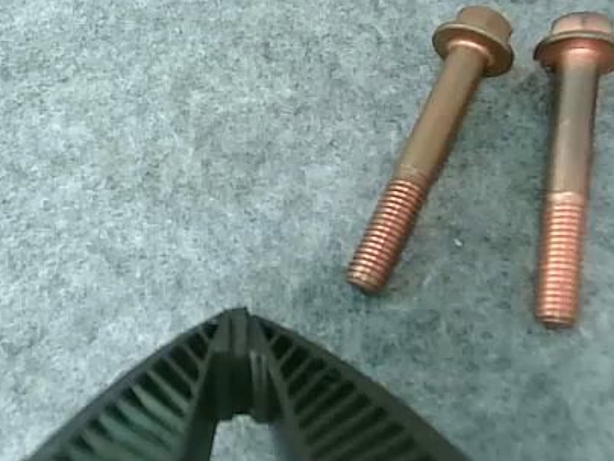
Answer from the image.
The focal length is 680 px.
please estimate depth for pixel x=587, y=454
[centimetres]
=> 14.8 cm
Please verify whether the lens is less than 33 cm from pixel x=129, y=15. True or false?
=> true
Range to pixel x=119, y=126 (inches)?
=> 7.2 in
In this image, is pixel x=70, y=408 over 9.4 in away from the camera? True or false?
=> false
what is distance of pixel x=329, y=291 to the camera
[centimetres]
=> 16.3 cm
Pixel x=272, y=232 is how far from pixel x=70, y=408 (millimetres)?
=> 63 mm
